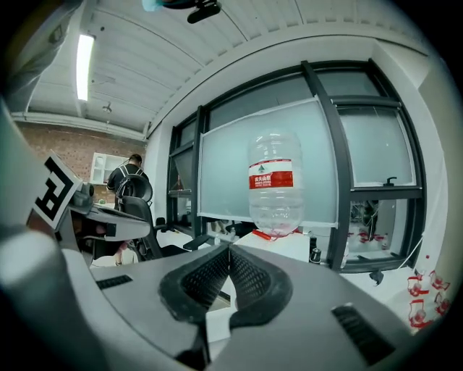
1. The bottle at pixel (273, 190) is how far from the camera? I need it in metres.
0.359 metres.
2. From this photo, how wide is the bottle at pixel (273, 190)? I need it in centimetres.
20.5 centimetres.
